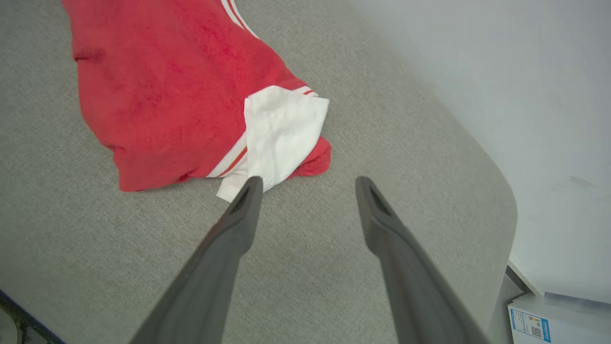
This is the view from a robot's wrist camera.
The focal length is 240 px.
[INFO] blue label position in the image: 549,320
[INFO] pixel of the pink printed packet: no pink printed packet in view
